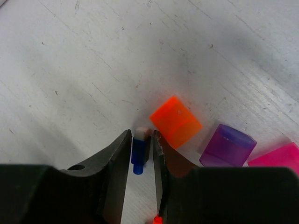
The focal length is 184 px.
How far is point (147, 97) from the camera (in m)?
0.146
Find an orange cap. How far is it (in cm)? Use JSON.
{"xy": [175, 121], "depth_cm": 13.3}
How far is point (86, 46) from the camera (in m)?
0.155
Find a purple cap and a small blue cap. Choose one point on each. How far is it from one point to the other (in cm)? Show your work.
Purple cap: at (227, 145), depth ≈ 11.9 cm
Small blue cap: at (138, 150), depth ≈ 14.6 cm
Gap across the image ≈ 6.0 cm
Depth gap = 14.6 − 11.9 = 2.7 cm
Distance = √(gap across the image² + depth gap²) = √(6.0² + 2.7²) = 6.6 cm
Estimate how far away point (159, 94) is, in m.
0.141
